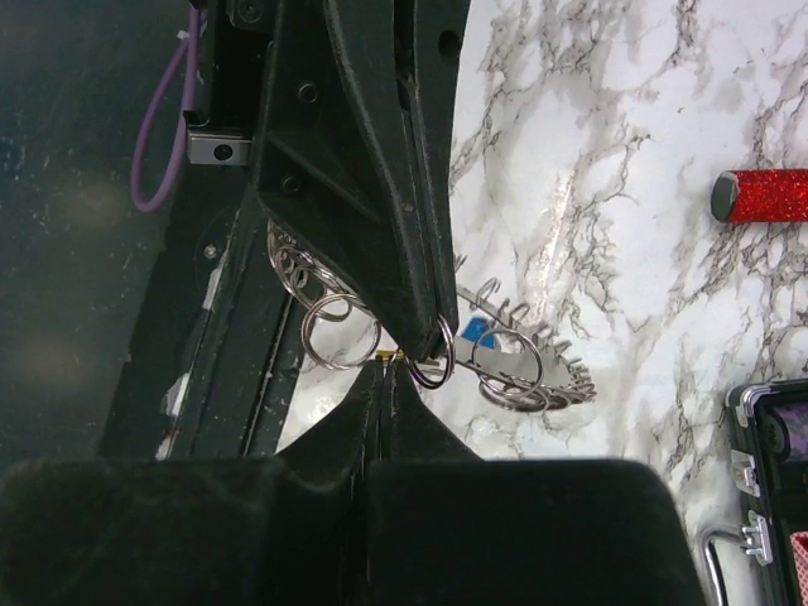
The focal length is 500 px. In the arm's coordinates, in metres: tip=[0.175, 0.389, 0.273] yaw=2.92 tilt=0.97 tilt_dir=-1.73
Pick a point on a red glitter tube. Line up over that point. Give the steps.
Red glitter tube: at (748, 196)
Going straight down, the gripper lands at: (430, 359)
Offset right in the picture ≈ 0.231 m
Offset up in the picture ≈ 0.115 m
Picture right, in the arm's axes = (cos(yaw), sin(yaw)) = (cos(2.92), sin(2.92)) = (-0.976, 0.220)
Picture up, in the arm's axes = (-sin(yaw), cos(yaw)) = (-0.220, -0.976)
Move = offset right × picture right + offset up × picture up = 0.231 × (-0.976, 0.220) + 0.115 × (-0.220, -0.976) = (-0.251, -0.061) m
Goal = tip + move = (0.175, 0.389) + (-0.251, -0.061) = (-0.076, 0.328) m
Length of the move = √((-0.251)² + (-0.061)²) = 0.258 m
Already lined up (within 0.02 m)? 0.258 ≥ 0.02, so no
